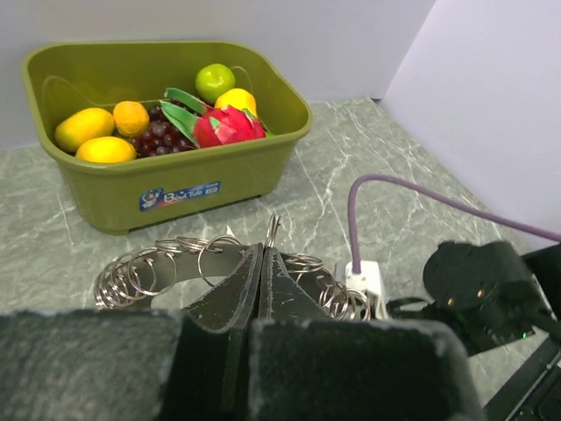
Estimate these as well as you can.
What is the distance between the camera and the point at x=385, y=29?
From the viewpoint of this photo, the point at x=385, y=29 is 818 mm away.
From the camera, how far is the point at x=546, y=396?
The camera depth at the point at x=546, y=396 is 523 mm.
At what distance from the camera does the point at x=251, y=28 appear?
From the lens, the point at x=251, y=28 is about 649 mm away.
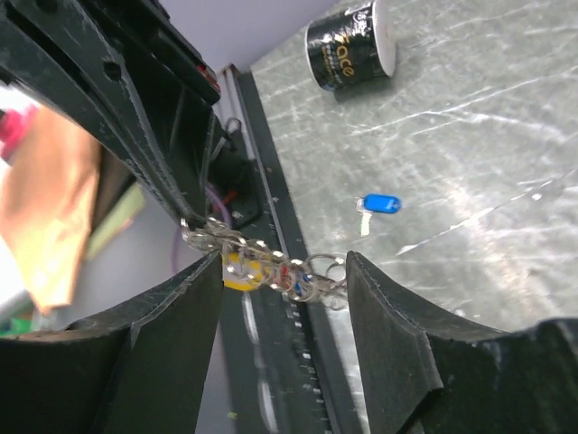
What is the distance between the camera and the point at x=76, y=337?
From the viewpoint of this photo, the point at x=76, y=337 is 60 mm away.
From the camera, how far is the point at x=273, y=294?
The camera depth at the point at x=273, y=294 is 466 mm.
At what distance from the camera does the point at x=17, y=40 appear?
From the lens, the point at x=17, y=40 is about 151 mm away.
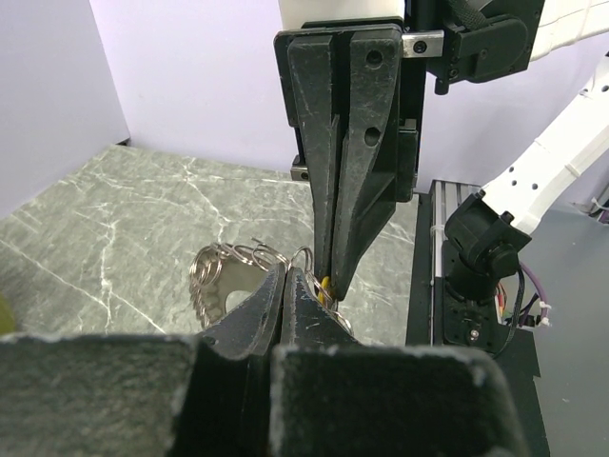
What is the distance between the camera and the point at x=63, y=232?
From the viewpoint of this photo, the point at x=63, y=232 is 626 mm away.
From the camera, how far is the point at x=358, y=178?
The camera depth at the point at x=358, y=178 is 172 mm.
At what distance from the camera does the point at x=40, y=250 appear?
From the lens, the point at x=40, y=250 is about 592 mm away.
